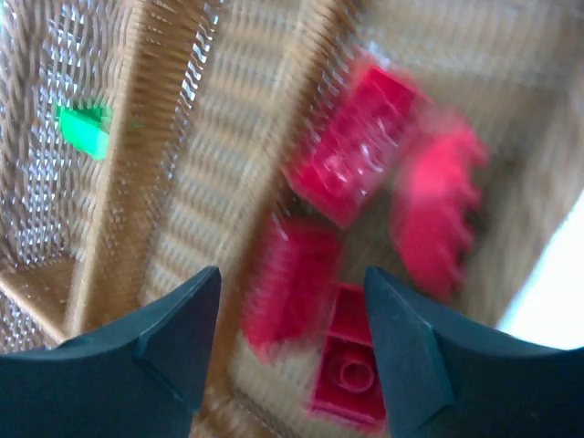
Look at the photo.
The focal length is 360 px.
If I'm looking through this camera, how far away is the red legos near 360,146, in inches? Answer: ~5.9 inches.
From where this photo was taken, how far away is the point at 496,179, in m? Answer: ~0.152 meters.
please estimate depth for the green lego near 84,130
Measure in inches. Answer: ~8.4 inches.
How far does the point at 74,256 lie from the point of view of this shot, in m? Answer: ~0.280 meters.
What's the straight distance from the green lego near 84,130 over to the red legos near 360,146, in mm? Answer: ~170 millimeters.
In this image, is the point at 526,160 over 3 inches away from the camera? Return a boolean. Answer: True
